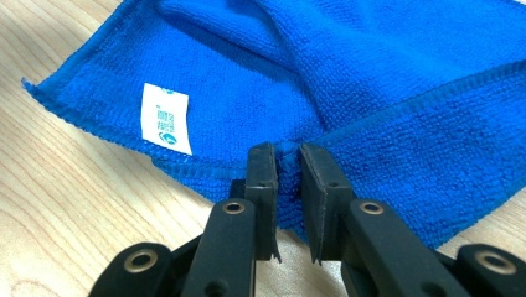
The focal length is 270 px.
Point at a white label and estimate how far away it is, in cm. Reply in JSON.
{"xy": [165, 103], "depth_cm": 11.0}
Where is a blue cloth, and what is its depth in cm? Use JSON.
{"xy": [382, 79], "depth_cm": 9.4}
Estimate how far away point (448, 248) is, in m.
0.09
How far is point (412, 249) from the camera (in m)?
0.05
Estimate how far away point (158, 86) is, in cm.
12.4
